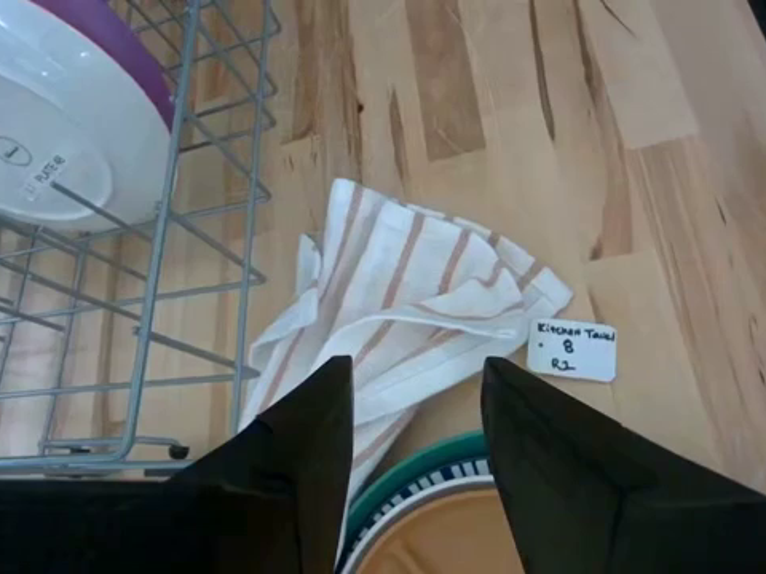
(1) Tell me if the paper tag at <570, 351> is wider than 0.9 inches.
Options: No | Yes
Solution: Yes
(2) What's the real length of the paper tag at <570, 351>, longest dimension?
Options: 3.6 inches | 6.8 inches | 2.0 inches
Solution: 2.0 inches
